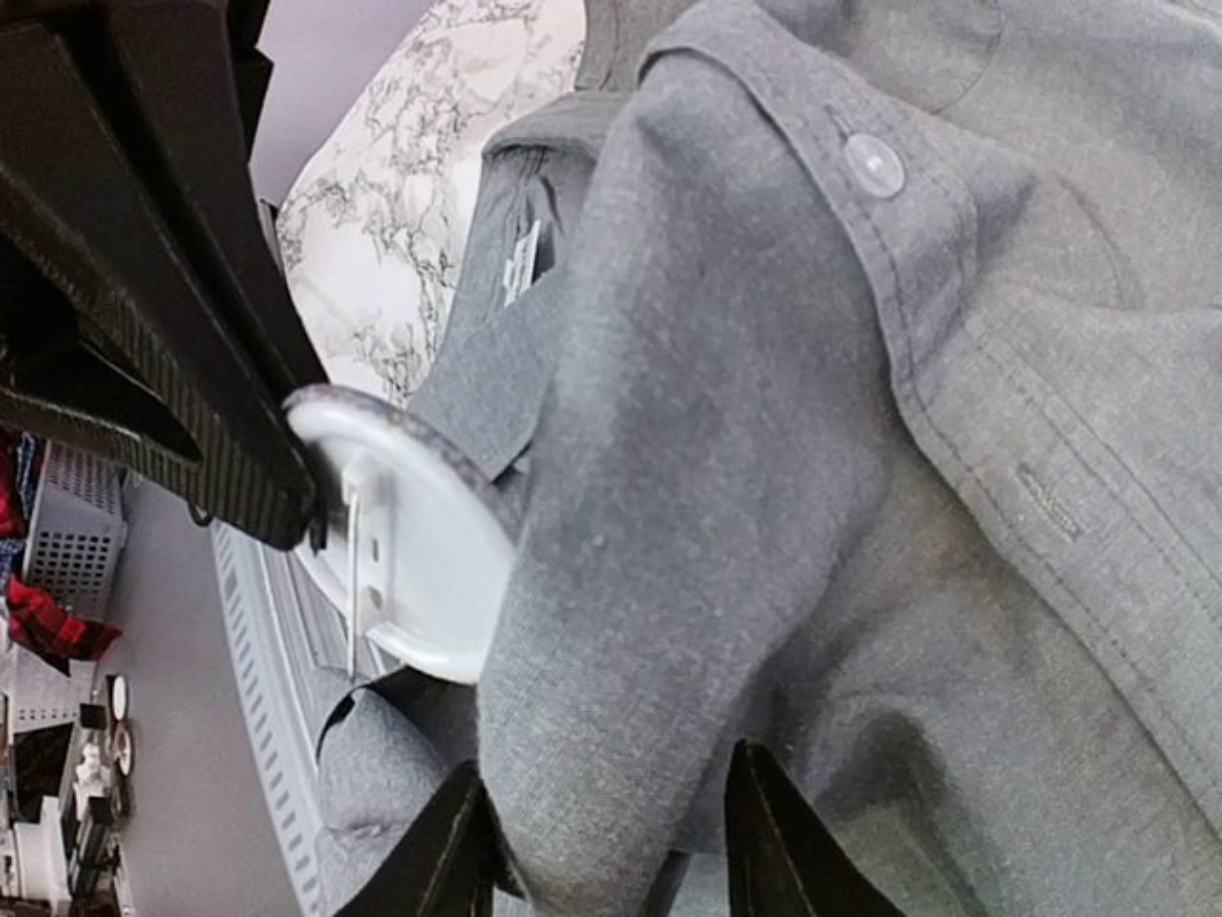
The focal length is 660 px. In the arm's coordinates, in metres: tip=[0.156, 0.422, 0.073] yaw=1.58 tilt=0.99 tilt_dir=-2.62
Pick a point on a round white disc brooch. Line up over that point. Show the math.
Round white disc brooch: pixel (405, 551)
Spot straight below the gripper: (602, 788)
Error right in the image ≈ 0.004 m
Error up in the image ≈ 0.031 m
Image right, in the arm's axes = (cos(yaw), sin(yaw)) = (cos(1.58), sin(1.58)) = (-0.009, 1.000)
Image up, in the arm's axes = (-sin(yaw), cos(yaw)) = (-1.000, -0.009)
Move = error right × image right + error up × image up = 0.004 × (-0.009, 1.000) + 0.031 × (-1.000, -0.009) = (-0.031, 0.004) m
Goal = tip + move = (0.156, 0.422) + (-0.031, 0.004) = (0.125, 0.426) m
Length of the move = √((-0.031)² + 0.004²) = 0.031 m
Already lined up (within 0.02 m)? 0.031 ≥ 0.02, so no
